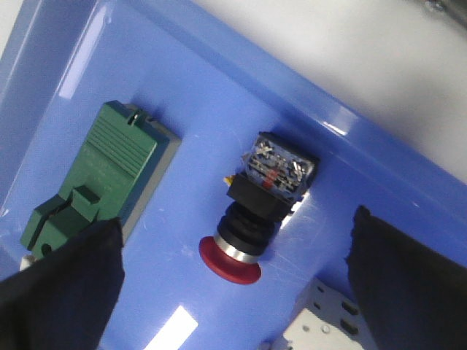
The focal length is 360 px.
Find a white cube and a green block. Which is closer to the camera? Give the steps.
White cube: at (321, 328), depth ≈ 17.3 cm
Green block: at (102, 175), depth ≈ 21.4 cm
Comparison: 17.3 < 21.4
Closer to the camera: white cube
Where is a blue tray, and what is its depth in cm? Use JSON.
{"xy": [182, 58], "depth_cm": 22.0}
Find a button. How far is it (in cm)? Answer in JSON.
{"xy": [255, 212], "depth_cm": 18.3}
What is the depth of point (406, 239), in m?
0.091
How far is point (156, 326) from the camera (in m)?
0.250
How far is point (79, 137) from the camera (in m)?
0.252
